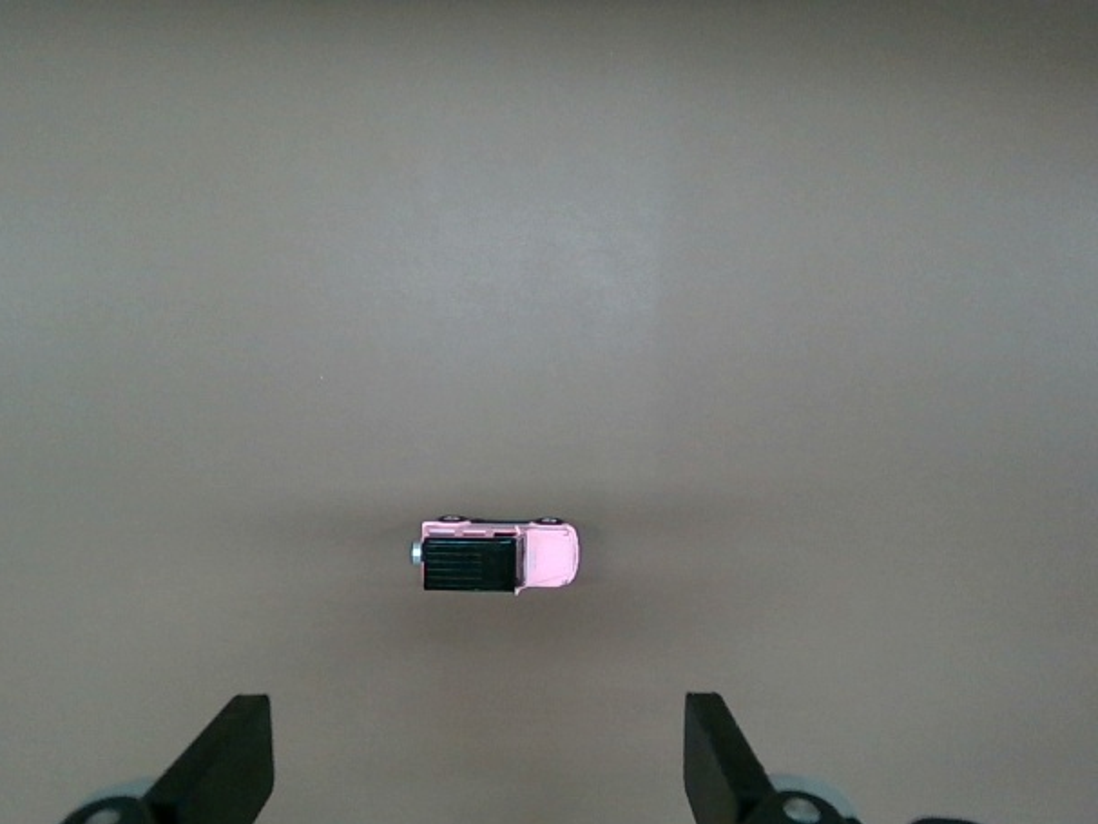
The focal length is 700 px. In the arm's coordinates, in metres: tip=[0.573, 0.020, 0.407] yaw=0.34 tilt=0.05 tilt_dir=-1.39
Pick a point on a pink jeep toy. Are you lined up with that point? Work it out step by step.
Pink jeep toy: at (464, 553)
Going straight down, the gripper lands at: (515, 448)
Offset right in the image ≈ -0.040 m
Offset up in the image ≈ -0.073 m
Image right, in the arm's axes = (cos(yaw), sin(yaw)) = (cos(0.34), sin(0.34)) = (0.943, 0.333)
Image up, in the arm's axes = (-sin(yaw), cos(yaw)) = (-0.333, 0.943)
Move = offset right × image right + offset up × image up = -0.040 × (0.943, 0.333) + (-0.073) × (-0.333, 0.943) = (-0.013, -0.082) m
New position = tip + move = (0.573, 0.020) + (-0.013, -0.082) = (0.560, -0.062) m
Length of the move = √((-0.013)² + (-0.082)²) = 0.083 m
Lined up (within 0.02 m)? 0.083 ≥ 0.02, so no
